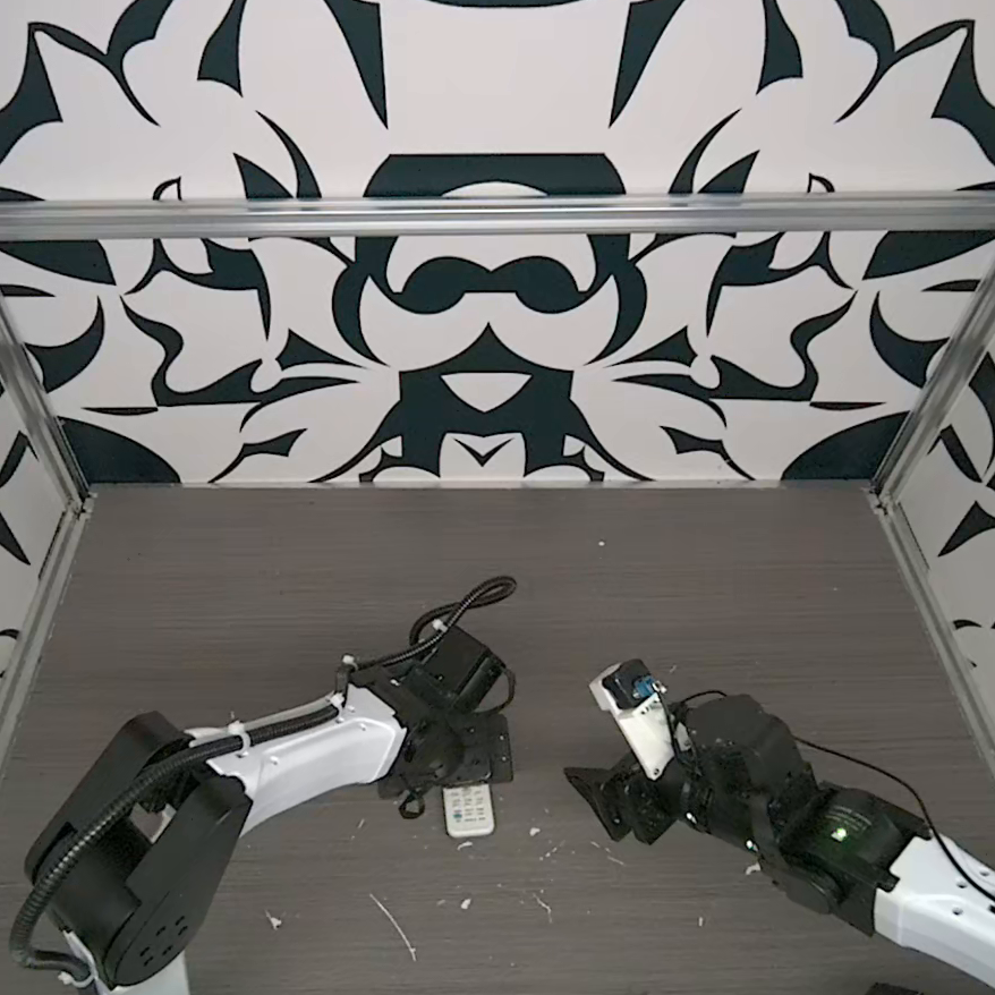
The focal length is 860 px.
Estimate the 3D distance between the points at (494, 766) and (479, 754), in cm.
2.4
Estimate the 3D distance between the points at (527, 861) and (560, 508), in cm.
52.9
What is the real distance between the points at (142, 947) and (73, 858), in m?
0.091
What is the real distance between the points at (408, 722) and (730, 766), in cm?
23.2
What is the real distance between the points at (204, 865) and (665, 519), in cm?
90.1
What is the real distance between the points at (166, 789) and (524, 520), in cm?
81.3
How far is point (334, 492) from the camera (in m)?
1.240
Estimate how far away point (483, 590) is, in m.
0.762
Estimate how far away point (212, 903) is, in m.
0.508
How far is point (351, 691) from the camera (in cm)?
64.2
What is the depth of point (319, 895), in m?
0.875
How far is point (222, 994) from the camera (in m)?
0.814
